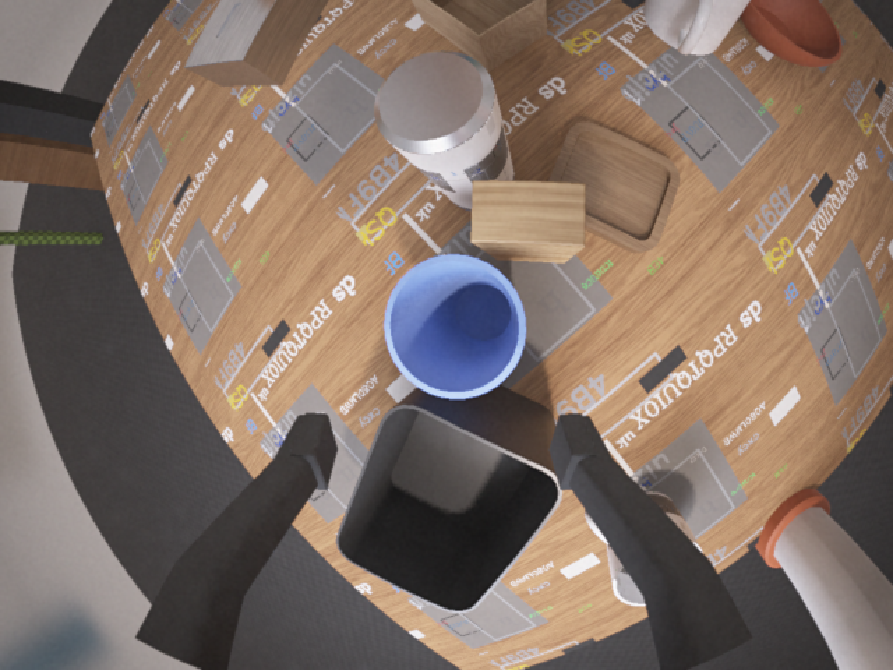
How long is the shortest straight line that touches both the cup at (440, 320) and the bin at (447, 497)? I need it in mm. 11
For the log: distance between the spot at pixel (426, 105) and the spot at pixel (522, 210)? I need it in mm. 60
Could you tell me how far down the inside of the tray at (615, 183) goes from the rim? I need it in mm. 8
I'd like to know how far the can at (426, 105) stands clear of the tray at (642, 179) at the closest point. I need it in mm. 24
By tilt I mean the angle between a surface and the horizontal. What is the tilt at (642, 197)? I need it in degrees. 0
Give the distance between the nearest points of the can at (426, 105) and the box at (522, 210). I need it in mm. 10
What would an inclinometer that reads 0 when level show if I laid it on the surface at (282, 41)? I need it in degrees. 90
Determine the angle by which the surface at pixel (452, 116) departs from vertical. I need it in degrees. 90
